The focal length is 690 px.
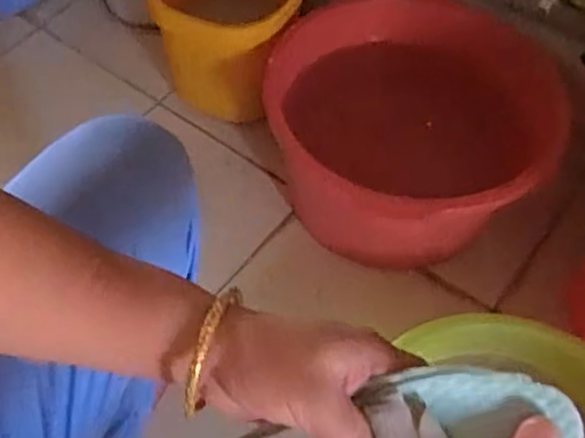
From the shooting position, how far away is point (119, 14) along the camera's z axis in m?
1.235

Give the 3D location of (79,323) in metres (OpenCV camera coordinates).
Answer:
(-0.110, 0.053, 0.346)

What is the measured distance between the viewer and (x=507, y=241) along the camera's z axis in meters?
1.037

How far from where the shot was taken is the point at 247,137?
108.0 centimetres

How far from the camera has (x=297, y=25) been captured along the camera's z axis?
38.74 inches

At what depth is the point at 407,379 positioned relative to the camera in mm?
335

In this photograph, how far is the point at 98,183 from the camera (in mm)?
535

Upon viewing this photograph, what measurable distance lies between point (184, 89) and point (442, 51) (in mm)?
391

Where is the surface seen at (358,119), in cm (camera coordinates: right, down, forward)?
(10.3, -17.0, 117.9)

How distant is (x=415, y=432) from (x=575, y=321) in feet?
2.230

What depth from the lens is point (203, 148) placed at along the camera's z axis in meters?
1.104

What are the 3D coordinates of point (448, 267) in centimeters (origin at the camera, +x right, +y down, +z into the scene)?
(22.1, 6.8, 106.8)

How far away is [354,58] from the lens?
113.1cm

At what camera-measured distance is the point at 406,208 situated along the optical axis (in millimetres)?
814
